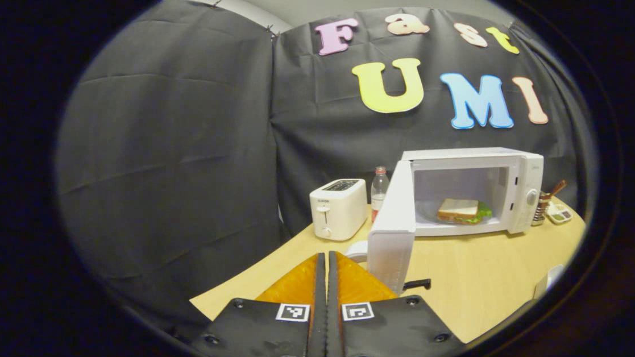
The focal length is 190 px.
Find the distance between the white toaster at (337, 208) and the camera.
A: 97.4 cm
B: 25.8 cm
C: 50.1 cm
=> C
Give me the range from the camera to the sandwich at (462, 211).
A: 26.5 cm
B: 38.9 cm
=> B
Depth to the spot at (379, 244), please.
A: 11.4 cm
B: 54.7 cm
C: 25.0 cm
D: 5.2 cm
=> A
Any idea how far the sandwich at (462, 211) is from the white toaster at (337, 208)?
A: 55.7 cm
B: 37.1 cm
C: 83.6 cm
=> B
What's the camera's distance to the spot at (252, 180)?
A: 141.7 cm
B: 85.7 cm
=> B
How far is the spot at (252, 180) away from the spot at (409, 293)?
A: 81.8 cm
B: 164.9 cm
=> A
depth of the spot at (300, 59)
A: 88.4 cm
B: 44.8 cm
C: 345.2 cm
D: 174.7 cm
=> A
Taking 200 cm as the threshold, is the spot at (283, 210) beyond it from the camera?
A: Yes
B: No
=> B
